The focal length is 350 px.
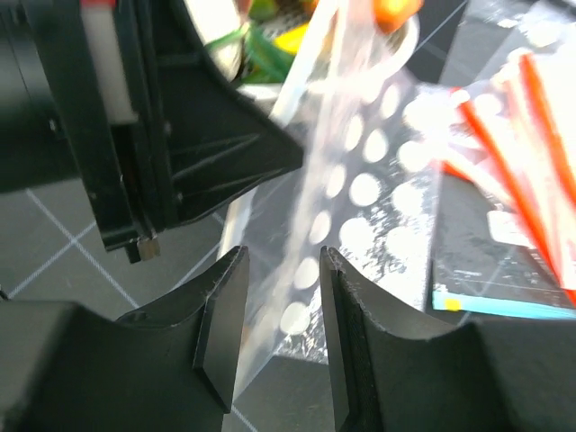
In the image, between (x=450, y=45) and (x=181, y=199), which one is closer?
(x=181, y=199)

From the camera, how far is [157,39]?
105mm

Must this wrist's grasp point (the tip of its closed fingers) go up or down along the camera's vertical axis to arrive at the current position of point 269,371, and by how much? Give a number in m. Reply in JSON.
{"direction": "down", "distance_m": 0.114}

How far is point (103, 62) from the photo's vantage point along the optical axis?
0.088 metres

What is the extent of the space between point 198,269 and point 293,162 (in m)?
0.186

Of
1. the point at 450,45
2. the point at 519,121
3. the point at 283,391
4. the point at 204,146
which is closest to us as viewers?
the point at 204,146

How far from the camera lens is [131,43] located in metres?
0.088

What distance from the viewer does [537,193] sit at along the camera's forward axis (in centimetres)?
34.5

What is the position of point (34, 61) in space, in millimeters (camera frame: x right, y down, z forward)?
(-64, -39, 88)

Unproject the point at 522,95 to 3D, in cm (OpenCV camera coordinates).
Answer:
(25.6, -13.2, 38.3)

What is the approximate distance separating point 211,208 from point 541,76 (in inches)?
16.57

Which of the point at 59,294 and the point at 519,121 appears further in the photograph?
the point at 519,121

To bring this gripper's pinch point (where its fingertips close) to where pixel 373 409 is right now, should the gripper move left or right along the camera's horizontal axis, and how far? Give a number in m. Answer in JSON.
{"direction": "right", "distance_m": 0.018}

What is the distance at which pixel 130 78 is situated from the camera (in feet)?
0.306

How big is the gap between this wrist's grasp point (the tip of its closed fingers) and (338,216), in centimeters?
19.1

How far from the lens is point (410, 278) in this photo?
0.318 metres

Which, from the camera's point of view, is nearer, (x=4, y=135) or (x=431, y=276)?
(x=4, y=135)

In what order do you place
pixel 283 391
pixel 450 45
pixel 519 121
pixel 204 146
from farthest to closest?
1. pixel 450 45
2. pixel 519 121
3. pixel 283 391
4. pixel 204 146

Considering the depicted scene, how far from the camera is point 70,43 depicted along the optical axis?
0.079 m

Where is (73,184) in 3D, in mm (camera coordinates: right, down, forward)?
(-216, -31, 349)

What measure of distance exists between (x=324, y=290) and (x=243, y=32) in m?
0.246

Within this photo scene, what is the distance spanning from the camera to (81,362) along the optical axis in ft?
0.120

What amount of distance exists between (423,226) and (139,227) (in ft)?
0.918

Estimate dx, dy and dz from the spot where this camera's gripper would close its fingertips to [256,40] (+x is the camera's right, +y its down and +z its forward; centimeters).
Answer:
(-2.2, -15.0, 11.4)

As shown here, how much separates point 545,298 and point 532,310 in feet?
0.058

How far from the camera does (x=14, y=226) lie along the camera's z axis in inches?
13.16

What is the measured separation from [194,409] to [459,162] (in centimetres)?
35.7
